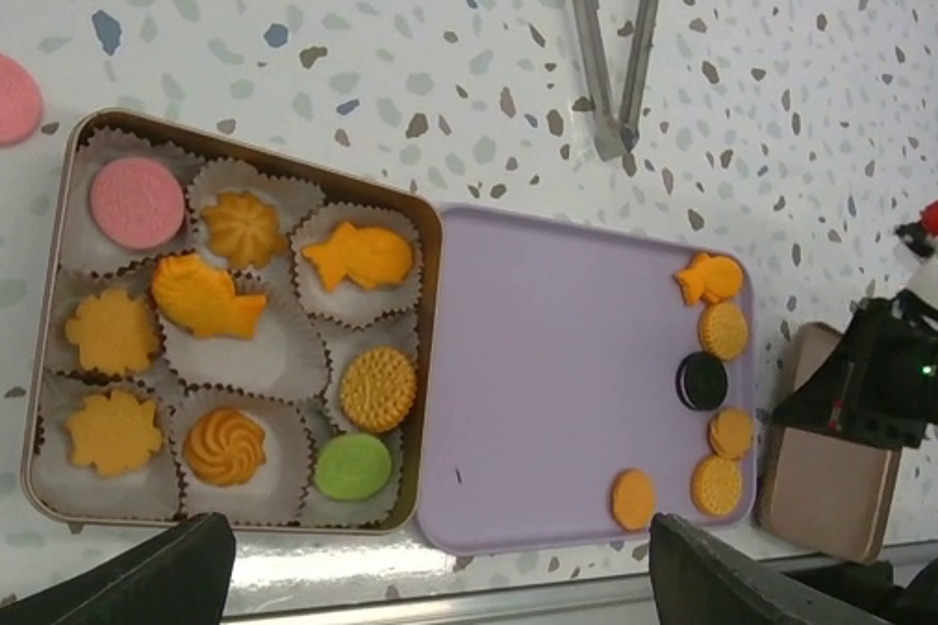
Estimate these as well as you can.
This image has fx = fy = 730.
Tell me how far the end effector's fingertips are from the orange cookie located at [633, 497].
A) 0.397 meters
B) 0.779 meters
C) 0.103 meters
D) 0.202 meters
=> A
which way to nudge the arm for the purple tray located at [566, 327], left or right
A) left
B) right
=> B
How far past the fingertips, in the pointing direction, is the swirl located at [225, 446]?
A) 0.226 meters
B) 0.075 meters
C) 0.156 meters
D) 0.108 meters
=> C
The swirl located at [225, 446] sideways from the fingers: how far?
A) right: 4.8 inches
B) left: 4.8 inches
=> B
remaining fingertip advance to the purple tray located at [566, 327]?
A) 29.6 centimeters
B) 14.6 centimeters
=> A
